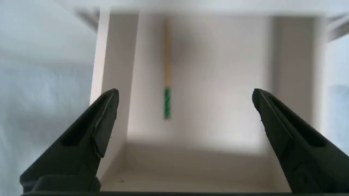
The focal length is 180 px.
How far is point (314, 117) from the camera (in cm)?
26.6
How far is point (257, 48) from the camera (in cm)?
40.5
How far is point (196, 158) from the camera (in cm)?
40.1
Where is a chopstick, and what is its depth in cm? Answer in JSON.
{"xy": [167, 70], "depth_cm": 43.1}
